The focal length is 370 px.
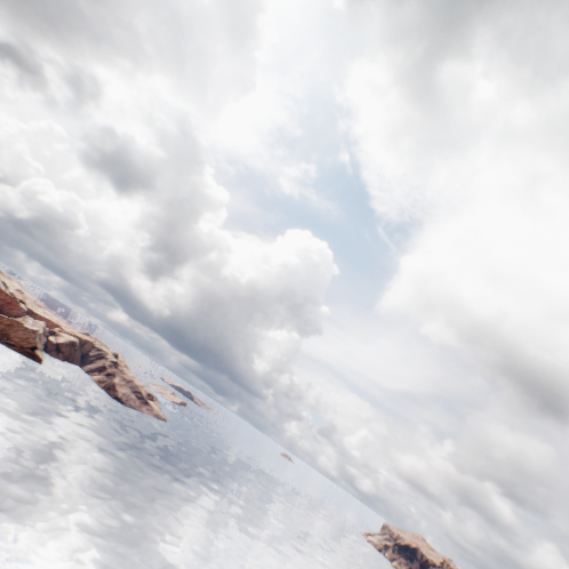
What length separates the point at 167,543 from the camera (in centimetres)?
5364

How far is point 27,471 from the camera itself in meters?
50.2

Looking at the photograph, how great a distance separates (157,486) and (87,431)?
1978 centimetres

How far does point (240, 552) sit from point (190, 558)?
56.2ft

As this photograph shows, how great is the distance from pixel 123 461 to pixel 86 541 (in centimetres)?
3438

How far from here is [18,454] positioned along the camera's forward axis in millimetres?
53083

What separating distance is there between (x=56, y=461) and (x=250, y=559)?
128 ft

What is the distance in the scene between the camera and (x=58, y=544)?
39.6m

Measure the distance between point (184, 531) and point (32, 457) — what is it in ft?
88.1

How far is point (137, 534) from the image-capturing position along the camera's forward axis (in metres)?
51.2

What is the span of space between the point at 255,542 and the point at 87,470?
1556 inches

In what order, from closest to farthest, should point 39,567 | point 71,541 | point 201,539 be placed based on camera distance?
point 39,567 < point 71,541 < point 201,539

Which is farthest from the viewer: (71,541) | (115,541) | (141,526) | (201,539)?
(201,539)

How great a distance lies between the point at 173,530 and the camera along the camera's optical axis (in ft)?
192

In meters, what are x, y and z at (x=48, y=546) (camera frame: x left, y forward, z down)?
(24.87, 38.36, 28.12)

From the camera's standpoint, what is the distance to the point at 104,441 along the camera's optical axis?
261 feet

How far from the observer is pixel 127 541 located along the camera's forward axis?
4800 cm

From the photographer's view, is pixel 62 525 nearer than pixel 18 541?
No

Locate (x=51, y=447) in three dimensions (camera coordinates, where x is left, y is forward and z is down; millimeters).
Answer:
(38533, 61571, 27694)

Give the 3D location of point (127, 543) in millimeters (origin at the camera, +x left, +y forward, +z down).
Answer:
(20670, 47459, 34728)

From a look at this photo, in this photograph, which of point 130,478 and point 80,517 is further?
point 130,478

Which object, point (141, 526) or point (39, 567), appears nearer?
point (39, 567)

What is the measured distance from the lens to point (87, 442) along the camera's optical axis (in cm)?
7279
